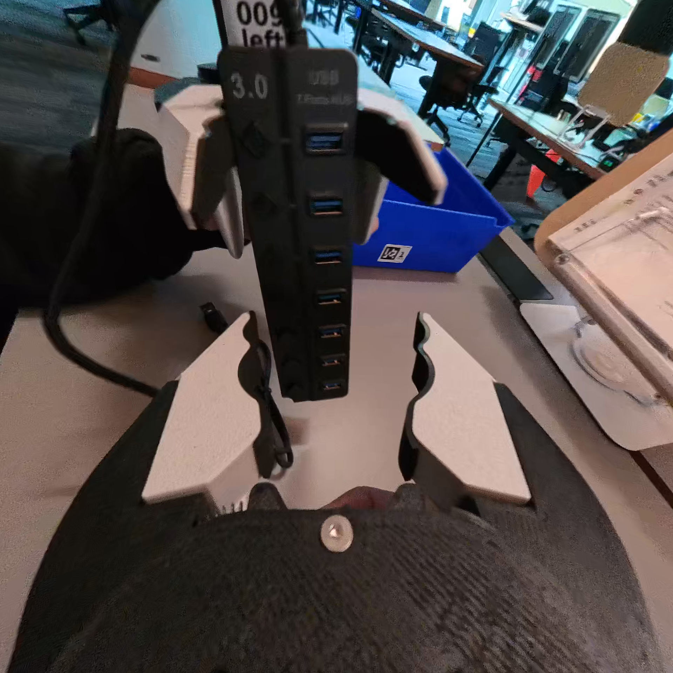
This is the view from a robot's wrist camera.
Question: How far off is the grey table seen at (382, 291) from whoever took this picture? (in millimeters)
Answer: 375 millimeters.

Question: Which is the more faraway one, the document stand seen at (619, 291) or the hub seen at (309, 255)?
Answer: The document stand.

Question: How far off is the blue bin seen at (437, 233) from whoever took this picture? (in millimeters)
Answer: 362 millimeters.

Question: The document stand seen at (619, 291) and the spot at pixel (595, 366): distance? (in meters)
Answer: 0.142 meters.

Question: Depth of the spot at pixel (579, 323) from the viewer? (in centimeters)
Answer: 44.4 centimeters.

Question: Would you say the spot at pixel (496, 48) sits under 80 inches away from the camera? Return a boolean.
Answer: False

